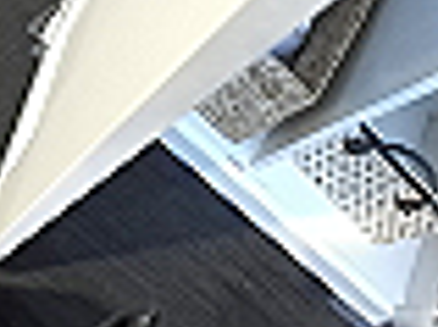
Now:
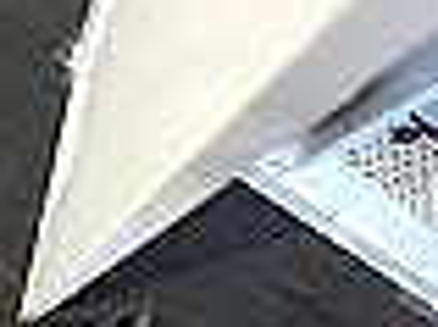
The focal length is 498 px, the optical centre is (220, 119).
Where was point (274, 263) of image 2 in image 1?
[217, 256]
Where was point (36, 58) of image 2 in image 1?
[9, 26]
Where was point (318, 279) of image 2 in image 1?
[257, 276]
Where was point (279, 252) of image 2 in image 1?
[224, 246]
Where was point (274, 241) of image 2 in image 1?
[220, 234]
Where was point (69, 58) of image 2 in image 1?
[43, 31]
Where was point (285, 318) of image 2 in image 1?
[221, 309]
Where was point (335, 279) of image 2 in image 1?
[274, 279]
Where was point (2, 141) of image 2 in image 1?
out of view
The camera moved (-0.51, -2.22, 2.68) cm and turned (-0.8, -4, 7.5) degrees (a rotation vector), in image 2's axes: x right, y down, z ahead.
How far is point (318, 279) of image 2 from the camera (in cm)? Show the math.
Match in image 1: (257, 276)
Lens distortion: small
With the camera's turn undone = (257, 276) rotated by (0.8, 4, -7.5) degrees = (312, 261)
Disparity in y = 261 − 279 = -18 px
Pixels from centre = 261 − 119 = 142 px
Depth = (focal length × move down − pixels from centre × move ahead) / disparity = (498 × (-2.22) − 142 × 2.68) / (-18) = (-1105.56 − 380.56) / (-18) = -1486.12 / (-18) = 82.6 cm
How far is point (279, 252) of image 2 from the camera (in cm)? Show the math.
Match in image 1: (224, 246)
Lens distortion: small
With the camera's turn undone = (224, 246) rotated by (0.8, 4, -7.5) degrees = (275, 235)
Disparity in y = 235 − 252 = -17 px
Pixels from centre = 235 − 119 = 116 px
Depth = (focal length × move down − pixels from centre × move ahead) / disparity = (498 × (-2.22) − 116 × 2.68) / (-17) = (-1105.56 − 310.88) / (-17) = -1416.44 / (-17) = 83.3 cm
